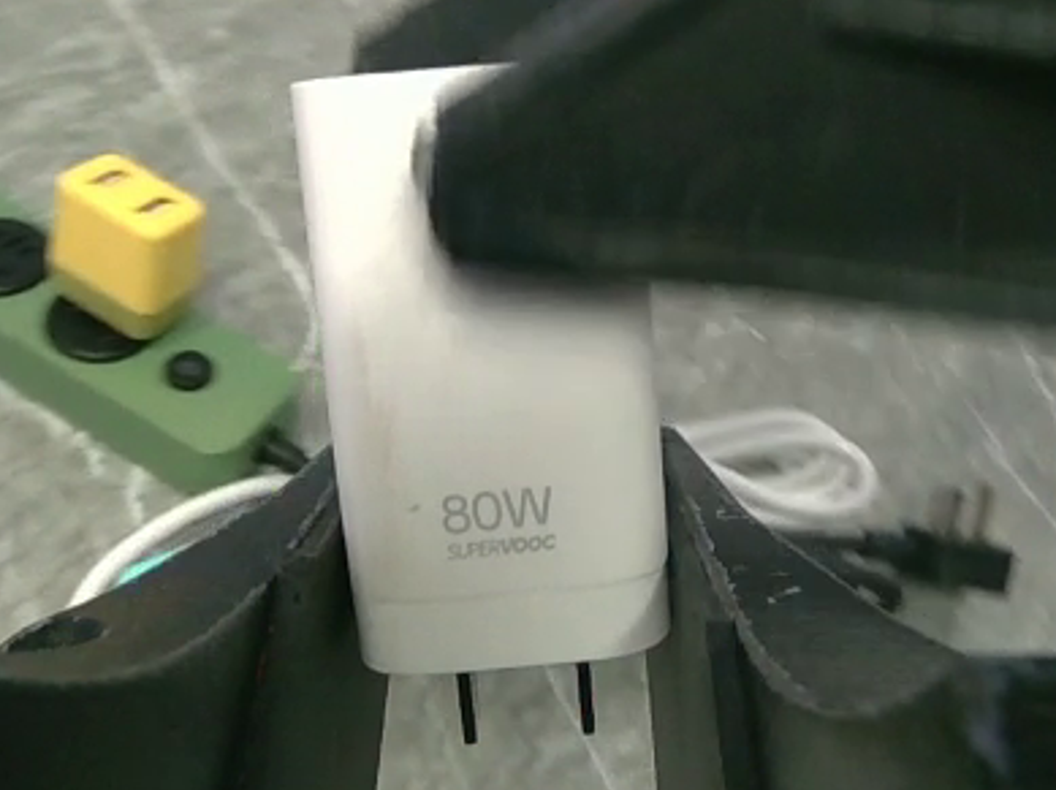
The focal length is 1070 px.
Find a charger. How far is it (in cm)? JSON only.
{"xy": [495, 414], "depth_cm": 9.5}
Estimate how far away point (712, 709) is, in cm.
7.7
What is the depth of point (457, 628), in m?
0.10
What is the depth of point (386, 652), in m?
0.10
